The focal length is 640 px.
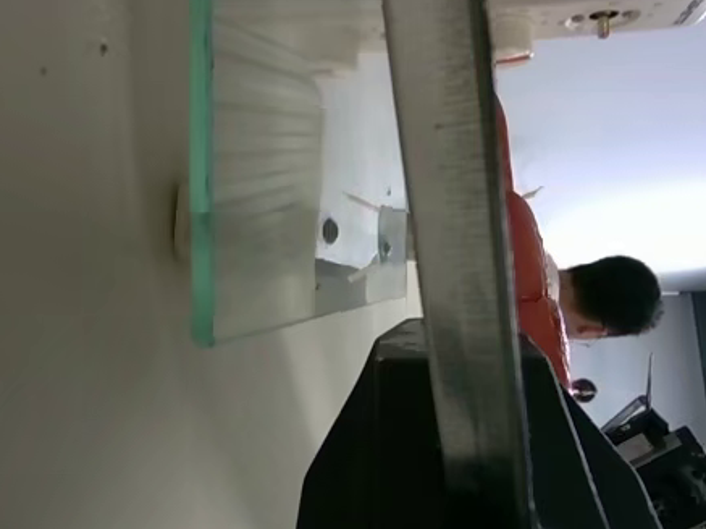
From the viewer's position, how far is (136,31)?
13.3 centimetres

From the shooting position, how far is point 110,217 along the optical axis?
0.415 feet

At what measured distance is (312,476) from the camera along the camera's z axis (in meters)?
0.066

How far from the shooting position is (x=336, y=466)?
0.066 metres

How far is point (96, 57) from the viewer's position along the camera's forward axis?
12.3 cm

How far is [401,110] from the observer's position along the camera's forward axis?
0.184ft

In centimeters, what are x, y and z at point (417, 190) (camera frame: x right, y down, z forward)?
(0.6, -0.7, 5.7)

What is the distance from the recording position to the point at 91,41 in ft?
0.401

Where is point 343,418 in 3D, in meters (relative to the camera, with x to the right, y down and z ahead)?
(-0.001, 0.017, 0.071)

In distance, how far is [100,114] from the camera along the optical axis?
0.124 m

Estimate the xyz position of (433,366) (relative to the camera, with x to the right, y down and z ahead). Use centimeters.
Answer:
(0.7, 0.9, 5.8)

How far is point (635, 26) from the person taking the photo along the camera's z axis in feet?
1.206
